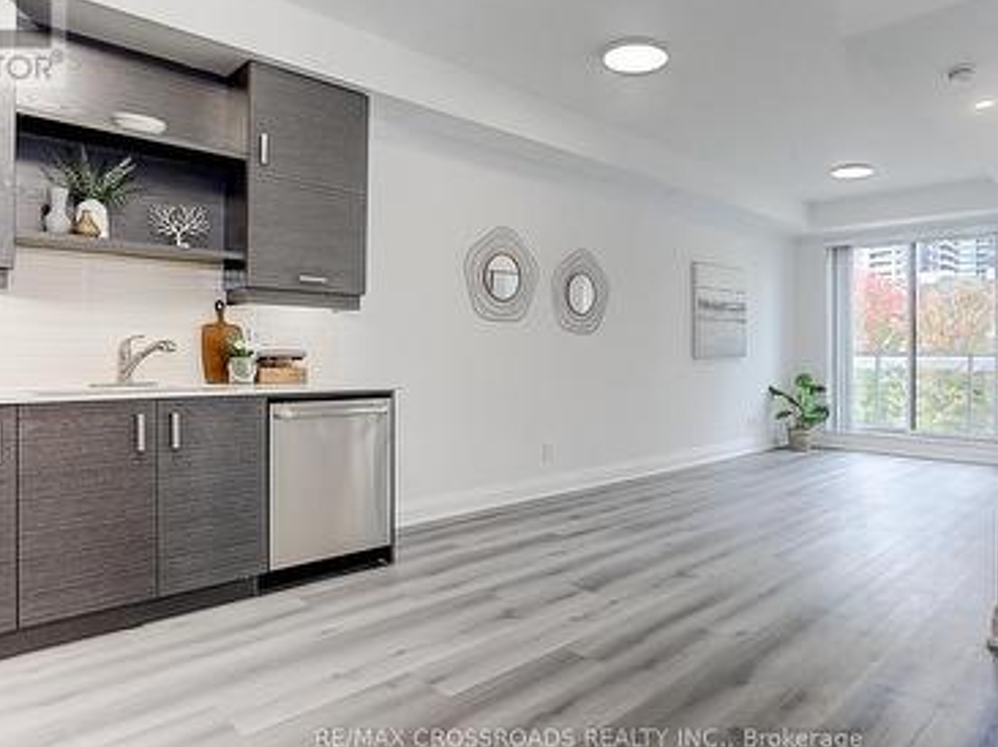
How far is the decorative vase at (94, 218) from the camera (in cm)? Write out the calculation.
Opposite edges: (92, 198), (92, 236)
True size ≈ 16.3 cm
Apparent size = 236 - 198 = 38 px
Focal length ≈ 700 px
Distance from the camera = focal length × true size / apparent size = 700 × 16.3 / 38 = 300.3 cm
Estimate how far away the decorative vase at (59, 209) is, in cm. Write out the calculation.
Opposite edges: (56, 185), (57, 234)
True size ≈ 20.6 cm
Apparent size = √((57 - 56)² + (234 - 185)²) = 49 px
Distance from the camera = focal length × true size / apparent size = 700 × 20.6 / 49 = 294.3 cm
